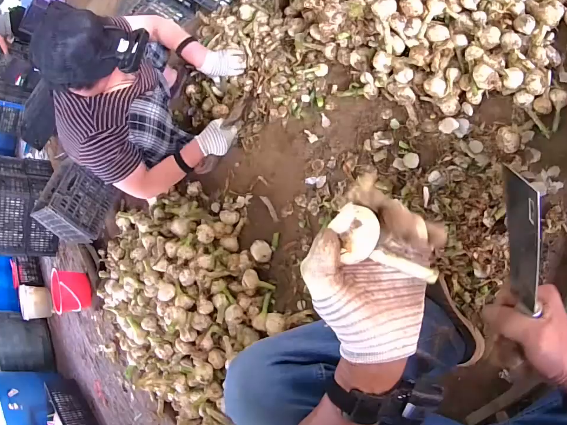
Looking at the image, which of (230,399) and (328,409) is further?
(230,399)

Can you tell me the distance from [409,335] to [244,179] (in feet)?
2.690

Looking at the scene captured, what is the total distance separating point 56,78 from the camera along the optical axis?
66.7 cm

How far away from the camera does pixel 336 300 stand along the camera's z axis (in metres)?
0.267

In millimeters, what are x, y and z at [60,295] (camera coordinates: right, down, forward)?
(-1052, 398, 1425)

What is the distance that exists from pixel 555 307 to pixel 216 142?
0.874m

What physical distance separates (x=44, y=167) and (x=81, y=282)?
1.086 m

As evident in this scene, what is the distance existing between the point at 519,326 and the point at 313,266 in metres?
0.181

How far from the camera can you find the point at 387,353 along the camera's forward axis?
0.274 metres

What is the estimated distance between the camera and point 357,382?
0.940ft

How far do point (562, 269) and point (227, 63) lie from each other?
1023 millimetres

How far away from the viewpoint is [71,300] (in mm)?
1430

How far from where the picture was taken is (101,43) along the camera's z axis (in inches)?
25.87

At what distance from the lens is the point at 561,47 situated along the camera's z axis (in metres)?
0.539

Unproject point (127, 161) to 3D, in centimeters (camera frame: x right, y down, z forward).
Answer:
(-42.8, -12.9, 91.8)

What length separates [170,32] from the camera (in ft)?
3.154

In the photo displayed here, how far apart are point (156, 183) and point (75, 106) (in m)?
0.317

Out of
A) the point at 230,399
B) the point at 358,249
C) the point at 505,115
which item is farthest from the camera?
the point at 505,115

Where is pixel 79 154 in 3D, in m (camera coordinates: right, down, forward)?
(-0.541, -0.139, 0.832)

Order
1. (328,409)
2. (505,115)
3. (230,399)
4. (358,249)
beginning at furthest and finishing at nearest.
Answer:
(505,115)
(230,399)
(328,409)
(358,249)

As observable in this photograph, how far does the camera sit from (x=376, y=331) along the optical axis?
268 mm

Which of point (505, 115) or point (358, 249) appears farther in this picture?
point (505, 115)

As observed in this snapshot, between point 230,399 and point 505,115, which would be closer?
point 230,399
